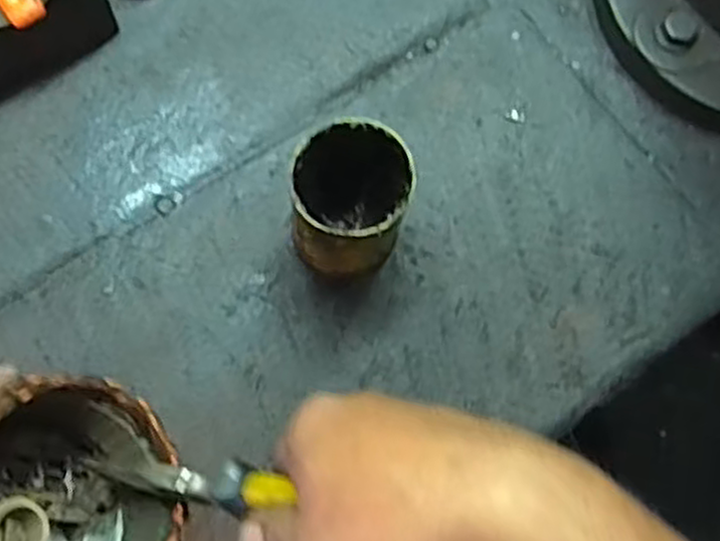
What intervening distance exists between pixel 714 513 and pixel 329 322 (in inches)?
49.95

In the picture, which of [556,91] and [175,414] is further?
[556,91]

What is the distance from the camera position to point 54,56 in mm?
567

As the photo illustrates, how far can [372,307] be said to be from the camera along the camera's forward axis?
21.68 inches

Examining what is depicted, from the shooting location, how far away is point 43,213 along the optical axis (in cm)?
54.6

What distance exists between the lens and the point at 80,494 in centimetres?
46.0

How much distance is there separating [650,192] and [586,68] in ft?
0.358

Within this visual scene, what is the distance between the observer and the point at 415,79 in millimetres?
591

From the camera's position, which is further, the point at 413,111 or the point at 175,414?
the point at 413,111

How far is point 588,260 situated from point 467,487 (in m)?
0.326

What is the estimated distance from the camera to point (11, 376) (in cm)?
38.0

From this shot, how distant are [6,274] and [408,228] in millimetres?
286

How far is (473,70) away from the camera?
23.39 inches

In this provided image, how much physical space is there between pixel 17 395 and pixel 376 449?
19.4 centimetres

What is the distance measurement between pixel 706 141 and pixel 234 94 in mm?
363

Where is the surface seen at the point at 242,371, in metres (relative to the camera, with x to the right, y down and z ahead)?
(-0.081, 0.068, 0.536)

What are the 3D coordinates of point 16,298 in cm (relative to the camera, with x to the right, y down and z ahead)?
(-23.9, 1.8, 53.4)

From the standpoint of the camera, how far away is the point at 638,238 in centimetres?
56.5

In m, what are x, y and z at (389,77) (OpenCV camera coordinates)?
(0.023, -0.152, 0.590)

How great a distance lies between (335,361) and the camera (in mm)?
542

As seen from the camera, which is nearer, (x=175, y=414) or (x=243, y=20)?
(x=175, y=414)
